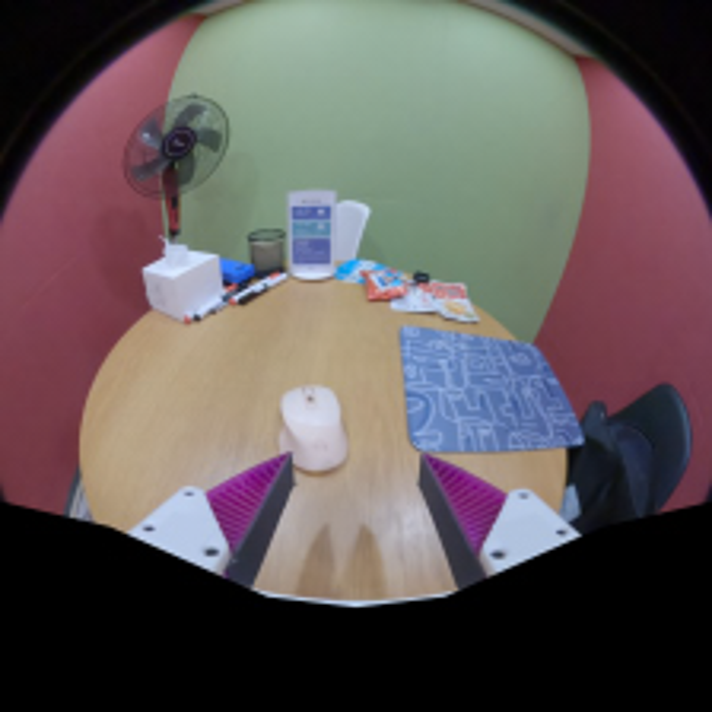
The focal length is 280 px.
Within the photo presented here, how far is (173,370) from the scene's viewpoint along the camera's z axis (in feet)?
1.154

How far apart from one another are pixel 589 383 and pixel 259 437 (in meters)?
1.537

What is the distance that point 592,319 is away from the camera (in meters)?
1.050

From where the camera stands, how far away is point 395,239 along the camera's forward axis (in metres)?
1.310

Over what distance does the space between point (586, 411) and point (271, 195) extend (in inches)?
59.35

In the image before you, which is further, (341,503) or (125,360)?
(125,360)

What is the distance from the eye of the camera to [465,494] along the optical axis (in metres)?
0.107

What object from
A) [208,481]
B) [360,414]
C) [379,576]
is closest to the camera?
[379,576]

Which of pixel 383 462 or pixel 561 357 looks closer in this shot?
pixel 383 462

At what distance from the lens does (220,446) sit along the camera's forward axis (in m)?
0.273

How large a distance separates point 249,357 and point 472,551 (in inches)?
15.05

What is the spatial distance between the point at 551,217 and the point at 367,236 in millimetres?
1052

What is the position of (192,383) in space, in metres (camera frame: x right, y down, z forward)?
(-0.229, 0.039, 0.339)

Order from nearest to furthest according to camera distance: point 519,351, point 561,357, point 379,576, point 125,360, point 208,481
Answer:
point 379,576, point 208,481, point 125,360, point 519,351, point 561,357

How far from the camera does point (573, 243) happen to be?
3.777 feet

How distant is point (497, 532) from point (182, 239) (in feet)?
5.848

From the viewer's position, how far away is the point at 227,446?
0.273m

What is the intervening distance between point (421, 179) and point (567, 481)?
129.4 cm

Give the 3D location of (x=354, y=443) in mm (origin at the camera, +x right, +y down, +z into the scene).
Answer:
(-2, 98, 299)

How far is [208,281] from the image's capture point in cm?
46.7

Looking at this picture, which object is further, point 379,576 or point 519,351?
point 519,351

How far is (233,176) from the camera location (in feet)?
3.575

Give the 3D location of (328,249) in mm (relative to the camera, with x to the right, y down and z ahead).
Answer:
(-60, -230, 574)
